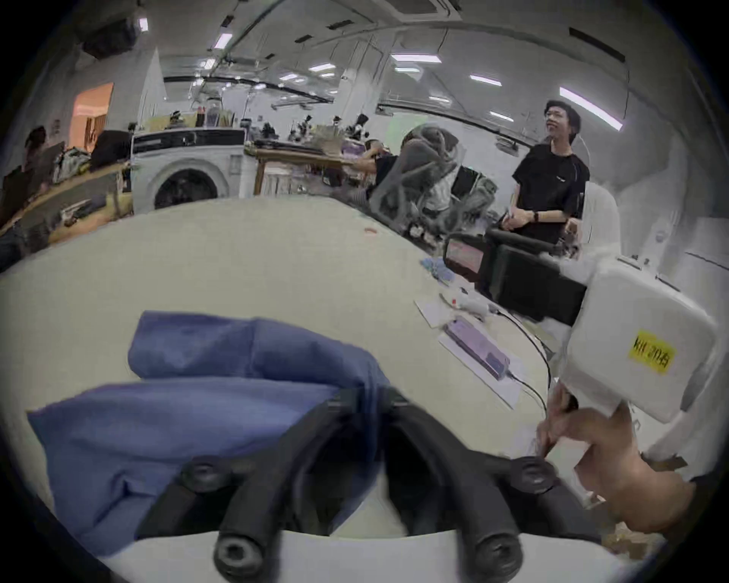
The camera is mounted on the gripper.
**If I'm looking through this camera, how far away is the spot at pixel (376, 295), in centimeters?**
44.7 cm

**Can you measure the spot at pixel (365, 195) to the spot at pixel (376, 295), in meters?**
1.191 m

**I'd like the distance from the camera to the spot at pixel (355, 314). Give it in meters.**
0.383 m

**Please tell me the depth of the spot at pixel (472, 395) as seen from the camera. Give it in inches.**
11.8 in

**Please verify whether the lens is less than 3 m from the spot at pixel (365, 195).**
yes

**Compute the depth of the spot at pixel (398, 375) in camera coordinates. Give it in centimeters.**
30.0 cm

